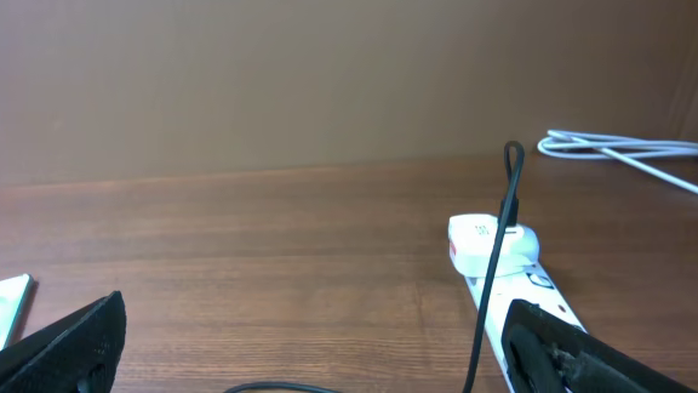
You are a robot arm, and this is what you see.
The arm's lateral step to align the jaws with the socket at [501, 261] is 15.3 centimetres to the right.
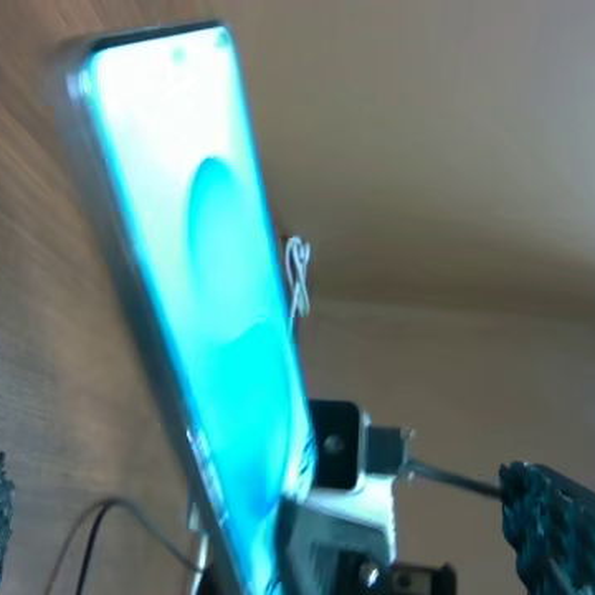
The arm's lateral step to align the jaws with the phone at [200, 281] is 1.4 centimetres to the left.
